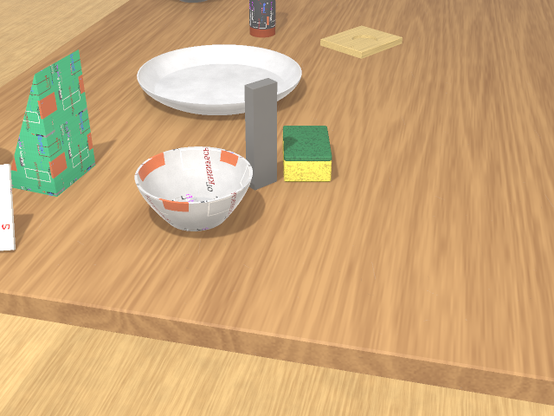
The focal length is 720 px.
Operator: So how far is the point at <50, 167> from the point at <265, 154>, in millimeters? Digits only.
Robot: 240
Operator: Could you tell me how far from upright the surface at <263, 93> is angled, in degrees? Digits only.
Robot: 0
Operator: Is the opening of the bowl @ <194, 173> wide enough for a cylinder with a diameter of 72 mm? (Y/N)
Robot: Y
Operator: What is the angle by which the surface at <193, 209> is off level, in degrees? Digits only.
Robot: 70
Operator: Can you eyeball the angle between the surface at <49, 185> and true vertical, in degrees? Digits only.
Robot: 0
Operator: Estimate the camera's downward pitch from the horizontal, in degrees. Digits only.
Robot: 32
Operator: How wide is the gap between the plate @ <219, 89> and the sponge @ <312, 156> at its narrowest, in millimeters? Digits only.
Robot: 95
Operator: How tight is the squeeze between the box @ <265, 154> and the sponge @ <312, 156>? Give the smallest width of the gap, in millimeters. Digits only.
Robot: 8
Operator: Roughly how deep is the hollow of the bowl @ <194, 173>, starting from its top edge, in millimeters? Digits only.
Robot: 49
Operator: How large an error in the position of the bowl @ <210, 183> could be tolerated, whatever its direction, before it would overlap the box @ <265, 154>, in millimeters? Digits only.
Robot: 19
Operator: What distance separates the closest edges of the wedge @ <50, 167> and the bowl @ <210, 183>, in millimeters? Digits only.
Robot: 104
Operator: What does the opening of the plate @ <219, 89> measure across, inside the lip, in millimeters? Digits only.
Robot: 241
